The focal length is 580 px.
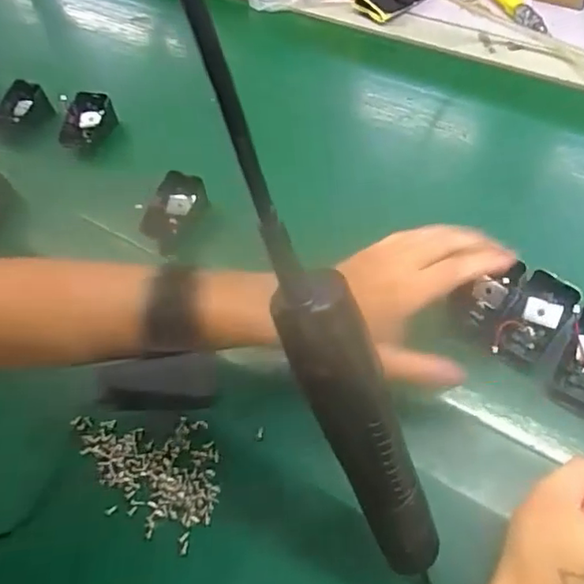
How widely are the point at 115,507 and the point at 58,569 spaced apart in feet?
0.157

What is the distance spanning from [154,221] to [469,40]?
0.427 metres

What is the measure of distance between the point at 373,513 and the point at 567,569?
0.109 meters

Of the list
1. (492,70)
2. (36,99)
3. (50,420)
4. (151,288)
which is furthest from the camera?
(36,99)

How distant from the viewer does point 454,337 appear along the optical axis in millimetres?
469

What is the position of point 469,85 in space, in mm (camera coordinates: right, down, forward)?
(224, -260, 664)

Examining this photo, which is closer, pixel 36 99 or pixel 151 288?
pixel 151 288

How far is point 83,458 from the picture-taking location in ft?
1.576

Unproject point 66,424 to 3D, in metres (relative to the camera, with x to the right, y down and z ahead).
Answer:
(-0.166, 0.096, 0.492)

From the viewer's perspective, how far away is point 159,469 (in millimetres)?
462

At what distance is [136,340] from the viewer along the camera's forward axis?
0.397 meters

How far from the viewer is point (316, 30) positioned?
2.444 ft

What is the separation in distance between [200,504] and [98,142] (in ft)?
1.395

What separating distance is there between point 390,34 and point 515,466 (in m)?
0.534

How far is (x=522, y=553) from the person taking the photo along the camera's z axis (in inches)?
12.73

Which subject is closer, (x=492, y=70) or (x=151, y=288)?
(x=151, y=288)

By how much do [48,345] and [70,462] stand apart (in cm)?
12.8

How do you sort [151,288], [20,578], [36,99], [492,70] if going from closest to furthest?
[151,288] → [20,578] → [492,70] → [36,99]

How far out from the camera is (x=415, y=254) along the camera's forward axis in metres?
0.389

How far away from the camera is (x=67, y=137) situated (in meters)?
0.677

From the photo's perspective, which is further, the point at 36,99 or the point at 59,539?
the point at 36,99

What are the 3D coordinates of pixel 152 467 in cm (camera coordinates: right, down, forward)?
(-9.6, 12.3, 46.4)

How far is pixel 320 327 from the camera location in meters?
0.262
